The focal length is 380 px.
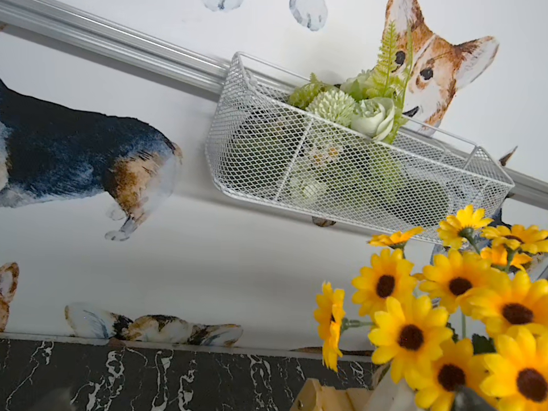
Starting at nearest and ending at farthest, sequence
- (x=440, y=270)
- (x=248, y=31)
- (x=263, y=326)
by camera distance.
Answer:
(x=440, y=270)
(x=248, y=31)
(x=263, y=326)

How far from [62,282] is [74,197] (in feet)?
0.44

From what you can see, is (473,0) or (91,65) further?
(473,0)

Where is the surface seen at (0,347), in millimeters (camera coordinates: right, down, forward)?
(-373, 180, 513)

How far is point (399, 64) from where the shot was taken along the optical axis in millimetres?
531

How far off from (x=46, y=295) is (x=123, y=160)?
0.761 ft

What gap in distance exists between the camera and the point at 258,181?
1.357 feet

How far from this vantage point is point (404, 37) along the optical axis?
51.5cm

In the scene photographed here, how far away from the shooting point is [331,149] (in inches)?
16.19

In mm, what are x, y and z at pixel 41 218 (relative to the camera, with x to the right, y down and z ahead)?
(-304, 15, 489)

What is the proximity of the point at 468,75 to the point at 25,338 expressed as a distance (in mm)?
740

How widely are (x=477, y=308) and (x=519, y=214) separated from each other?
0.70 metres

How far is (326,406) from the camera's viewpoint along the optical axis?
0.927ft

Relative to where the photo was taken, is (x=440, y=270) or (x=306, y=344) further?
(x=306, y=344)

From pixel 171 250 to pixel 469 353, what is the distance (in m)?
0.46

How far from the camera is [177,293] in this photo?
61.4 centimetres

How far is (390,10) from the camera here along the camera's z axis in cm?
49.1

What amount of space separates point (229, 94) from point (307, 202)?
14.4cm

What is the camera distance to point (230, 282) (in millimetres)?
635

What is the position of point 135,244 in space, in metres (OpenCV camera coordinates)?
(-0.202, 0.052, 0.548)

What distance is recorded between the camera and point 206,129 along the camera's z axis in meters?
0.49

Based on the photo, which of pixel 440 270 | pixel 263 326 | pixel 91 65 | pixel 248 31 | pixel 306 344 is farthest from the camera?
pixel 306 344

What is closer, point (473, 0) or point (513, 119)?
point (473, 0)
